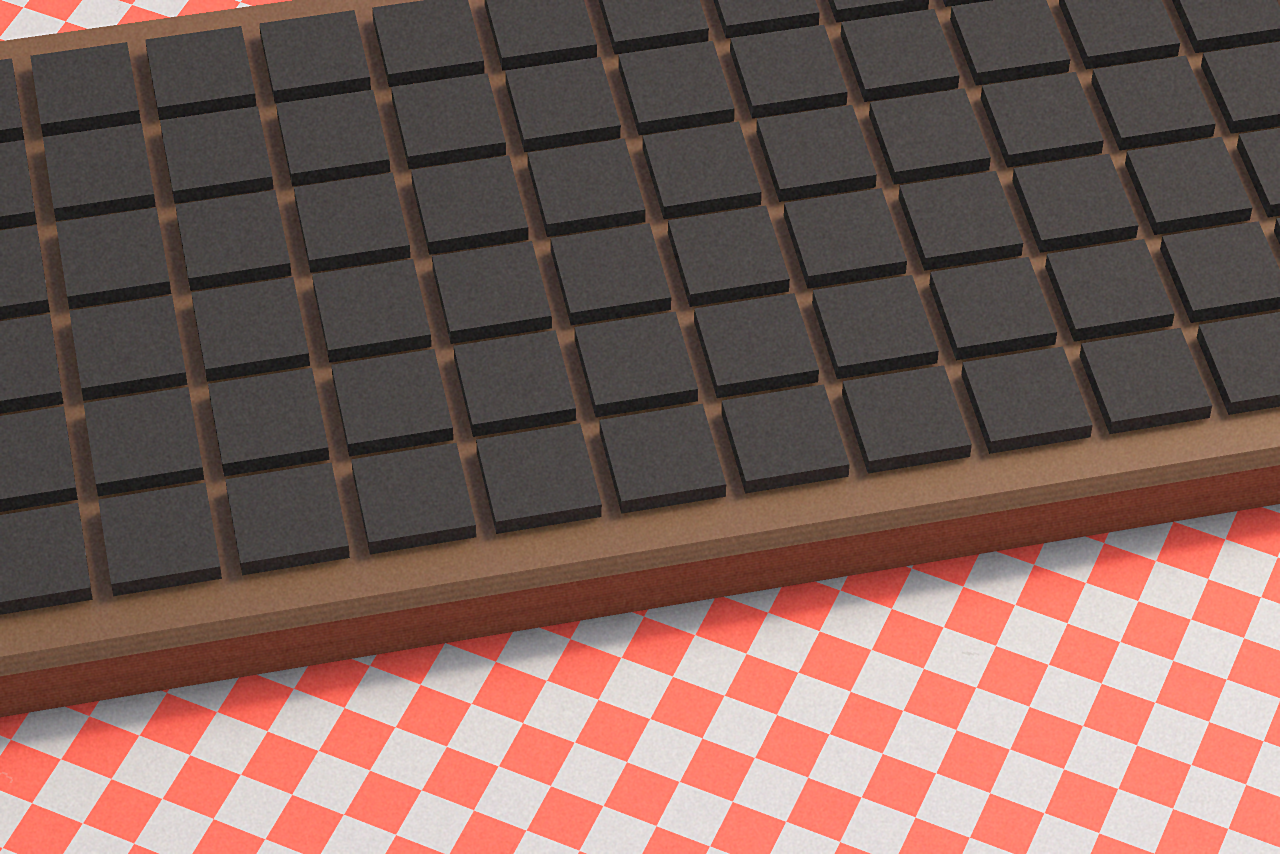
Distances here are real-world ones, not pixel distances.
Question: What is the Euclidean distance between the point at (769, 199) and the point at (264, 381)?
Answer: 3.5 inches

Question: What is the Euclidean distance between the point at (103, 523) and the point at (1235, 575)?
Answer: 6.7 inches

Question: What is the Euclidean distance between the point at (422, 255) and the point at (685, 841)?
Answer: 4.3 inches

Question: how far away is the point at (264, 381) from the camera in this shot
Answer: 21.7 inches

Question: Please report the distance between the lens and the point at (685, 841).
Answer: 20.4 inches

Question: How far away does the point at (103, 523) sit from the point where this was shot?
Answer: 21.0 inches

